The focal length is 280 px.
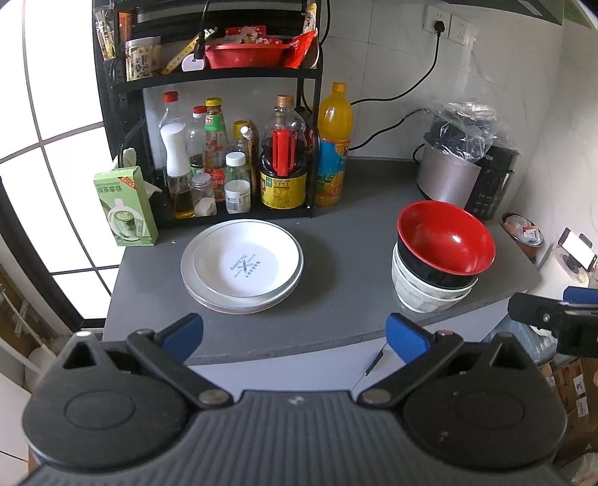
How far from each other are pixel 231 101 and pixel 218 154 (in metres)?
0.17

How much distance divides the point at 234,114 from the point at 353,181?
37.6 cm

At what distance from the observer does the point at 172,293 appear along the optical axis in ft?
1.48

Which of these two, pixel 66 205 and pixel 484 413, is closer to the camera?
pixel 484 413

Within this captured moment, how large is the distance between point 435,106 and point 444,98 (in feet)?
0.45

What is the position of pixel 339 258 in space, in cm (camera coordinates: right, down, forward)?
(8.7, 1.8, 54.0)

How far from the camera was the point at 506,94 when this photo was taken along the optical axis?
0.68m

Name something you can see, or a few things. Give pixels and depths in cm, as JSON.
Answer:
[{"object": "black rack", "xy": [224, 75], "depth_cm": 41.1}, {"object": "orange juice bottle", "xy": [334, 150], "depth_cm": 55.9}, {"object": "green tissue box", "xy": [125, 205], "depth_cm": 45.3}, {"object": "grey counter", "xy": [336, 262], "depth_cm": 53.0}, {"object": "red-and-black bowl", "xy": [444, 243], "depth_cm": 45.2}]

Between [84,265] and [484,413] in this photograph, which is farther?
[84,265]

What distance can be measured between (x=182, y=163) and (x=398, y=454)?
56.4 cm

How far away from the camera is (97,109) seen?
0.53 metres

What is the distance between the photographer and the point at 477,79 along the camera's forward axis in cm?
63.7

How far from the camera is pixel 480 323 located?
0.60 m

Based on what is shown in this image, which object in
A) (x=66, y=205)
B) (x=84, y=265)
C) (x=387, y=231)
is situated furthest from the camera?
(x=84, y=265)

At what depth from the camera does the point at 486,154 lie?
511 mm

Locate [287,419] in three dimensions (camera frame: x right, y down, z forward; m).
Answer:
(-0.001, 0.036, 0.051)

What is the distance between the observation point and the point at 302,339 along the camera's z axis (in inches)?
16.02

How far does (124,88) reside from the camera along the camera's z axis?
1.235ft
